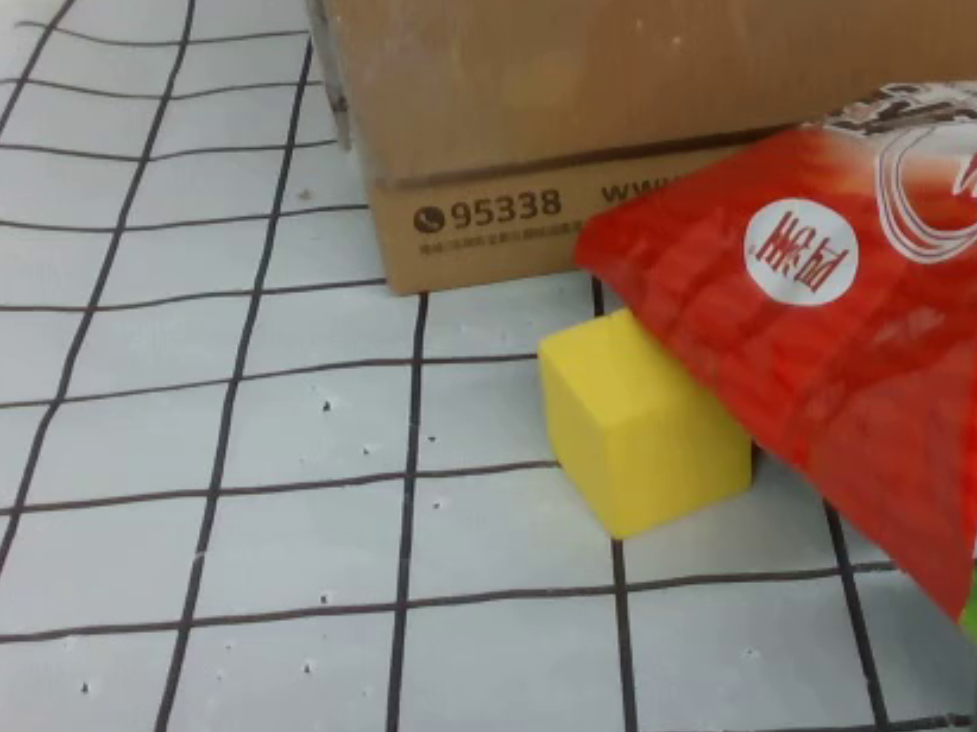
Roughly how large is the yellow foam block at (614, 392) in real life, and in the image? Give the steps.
Real size ~ 4.9 cm
Opposite edges: (571, 329), (695, 509)
Size in pixels = sqrt((695 - 571)**2 + (509 - 329)**2) = 219 px
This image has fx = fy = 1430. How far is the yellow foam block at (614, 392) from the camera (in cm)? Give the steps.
Depth = focal length * real size / size in pixels = 1430 * 4.9 / 219 = 32.0 cm
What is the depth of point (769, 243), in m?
0.285
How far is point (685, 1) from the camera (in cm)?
34.3
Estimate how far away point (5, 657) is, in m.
0.315
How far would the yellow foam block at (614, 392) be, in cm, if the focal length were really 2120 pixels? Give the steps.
Depth = focal length * real size / size in pixels = 2120 * 4.9 / 219 = 47.4 cm
